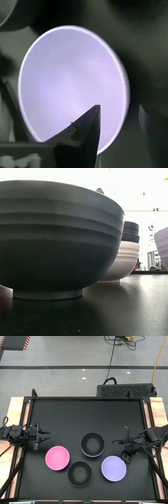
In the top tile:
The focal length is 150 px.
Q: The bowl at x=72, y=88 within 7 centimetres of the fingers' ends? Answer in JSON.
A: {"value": false}
